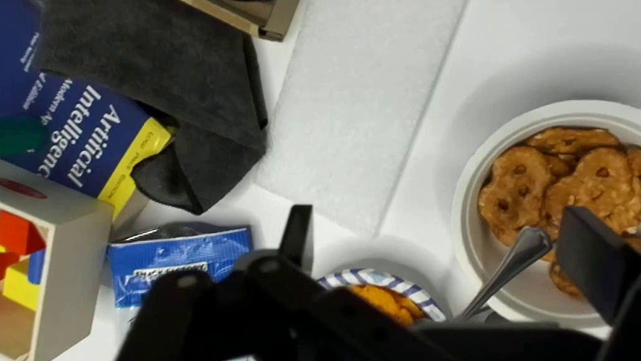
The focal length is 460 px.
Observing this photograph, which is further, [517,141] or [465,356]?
[517,141]

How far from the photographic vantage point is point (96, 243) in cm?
40.5

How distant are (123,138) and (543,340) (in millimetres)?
375

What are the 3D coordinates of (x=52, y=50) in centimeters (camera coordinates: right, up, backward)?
(-19.7, 9.6, -34.7)

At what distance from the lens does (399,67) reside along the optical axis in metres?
0.35

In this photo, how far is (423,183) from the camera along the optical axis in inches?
14.32

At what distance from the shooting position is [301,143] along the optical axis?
0.38 m

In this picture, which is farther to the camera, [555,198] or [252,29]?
[252,29]

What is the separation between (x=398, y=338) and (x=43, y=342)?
1.310 feet

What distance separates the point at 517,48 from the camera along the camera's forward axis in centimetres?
32.3

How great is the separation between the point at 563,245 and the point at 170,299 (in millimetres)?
125

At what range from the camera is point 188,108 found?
14.11 inches

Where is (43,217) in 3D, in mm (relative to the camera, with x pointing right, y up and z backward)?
(-209, -28, -360)

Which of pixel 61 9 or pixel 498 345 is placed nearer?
pixel 498 345

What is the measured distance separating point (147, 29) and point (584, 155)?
1.081ft

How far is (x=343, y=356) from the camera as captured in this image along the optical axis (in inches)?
3.30

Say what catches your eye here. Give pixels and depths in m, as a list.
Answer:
- metal cake spatula (509,267): 0.284 m
- white foam sheet (375,68): 0.351 m

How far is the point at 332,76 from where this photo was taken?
0.36 metres
